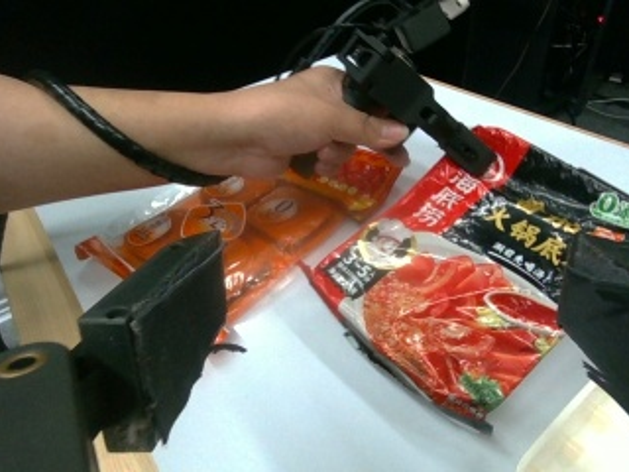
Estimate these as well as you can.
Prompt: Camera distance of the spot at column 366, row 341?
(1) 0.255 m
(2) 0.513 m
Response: (1) 0.255 m

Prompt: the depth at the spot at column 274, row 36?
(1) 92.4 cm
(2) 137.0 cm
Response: (2) 137.0 cm

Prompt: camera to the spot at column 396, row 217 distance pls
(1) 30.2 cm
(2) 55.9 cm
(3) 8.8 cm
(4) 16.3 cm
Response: (1) 30.2 cm

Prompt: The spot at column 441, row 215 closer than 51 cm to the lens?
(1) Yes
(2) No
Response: (1) Yes

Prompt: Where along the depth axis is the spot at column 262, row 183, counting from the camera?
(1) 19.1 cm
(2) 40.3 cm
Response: (2) 40.3 cm

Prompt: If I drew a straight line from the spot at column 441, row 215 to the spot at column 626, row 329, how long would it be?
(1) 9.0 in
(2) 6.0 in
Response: (1) 9.0 in

